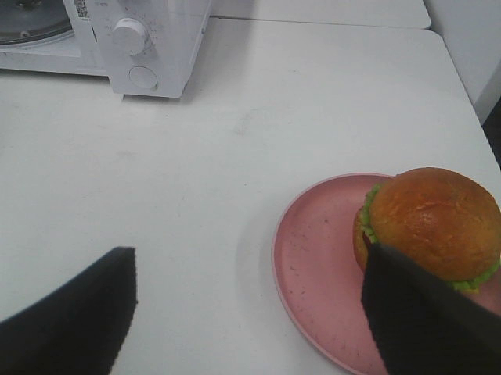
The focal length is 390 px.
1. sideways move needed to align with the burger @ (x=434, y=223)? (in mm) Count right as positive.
141
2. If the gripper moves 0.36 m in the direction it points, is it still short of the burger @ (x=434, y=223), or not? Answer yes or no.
no
